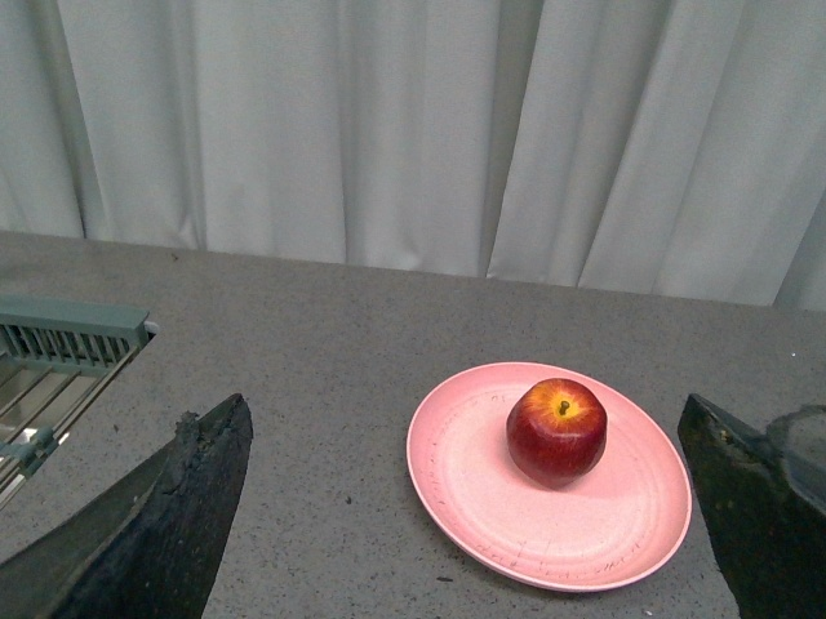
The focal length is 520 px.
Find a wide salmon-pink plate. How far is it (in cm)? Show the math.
Location: (598, 534)
Edges: (417, 411), (681, 543)
Size in pixels = √((681 - 417)² + (543 - 411)²) = 295 px
True size ≈ 22.2 cm
Depth = focal length · true size / size in pixels = 520 · 22.2 / 295 = 39.1 cm
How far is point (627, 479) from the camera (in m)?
0.429
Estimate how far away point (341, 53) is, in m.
0.596
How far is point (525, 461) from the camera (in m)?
0.400
